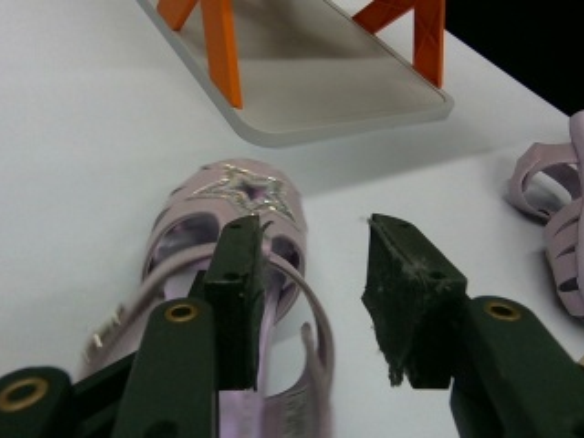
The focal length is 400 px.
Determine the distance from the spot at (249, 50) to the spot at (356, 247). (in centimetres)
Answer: 21.2 centimetres
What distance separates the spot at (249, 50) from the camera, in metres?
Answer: 0.345 metres
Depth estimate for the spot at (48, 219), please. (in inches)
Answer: 7.3 inches
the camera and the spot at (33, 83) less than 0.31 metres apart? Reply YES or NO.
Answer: YES
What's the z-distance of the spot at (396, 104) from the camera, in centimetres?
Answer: 35.7 centimetres
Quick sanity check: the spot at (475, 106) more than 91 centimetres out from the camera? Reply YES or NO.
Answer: NO
